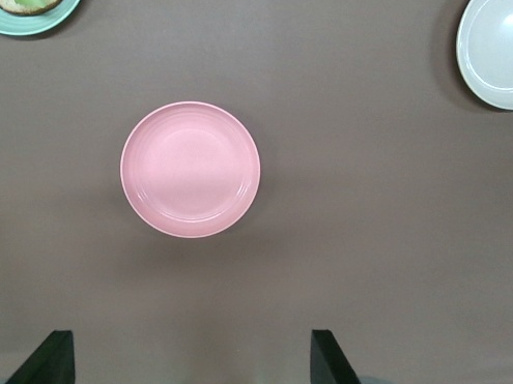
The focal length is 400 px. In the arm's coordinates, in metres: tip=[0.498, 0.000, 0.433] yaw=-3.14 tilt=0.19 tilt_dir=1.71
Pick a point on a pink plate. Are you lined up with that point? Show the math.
Pink plate: at (189, 157)
Where the gripper would land: (203, 150)
Gap right in the picture ≈ -0.022 m
Gap up in the picture ≈ -0.011 m
Picture right, in the arm's axes = (cos(yaw), sin(yaw)) = (cos(-3.14), sin(-3.14)) = (-1.000, -0.002)
Picture up, in the arm's axes = (-sin(yaw), cos(yaw)) = (0.002, -1.000)
Move = gap right × picture right + gap up × picture up = -0.022 × (-1.000, -0.002) + (-0.011) × (0.002, -1.000) = (0.022, 0.011) m
Target = tip + move = (0.498, 0.000) + (0.022, 0.011) = (0.520, 0.011) m
Distance to move = √(0.022² + 0.011²) = 0.025 m
Lined up (within 0.02 m)? 0.025 ≥ 0.02, so no
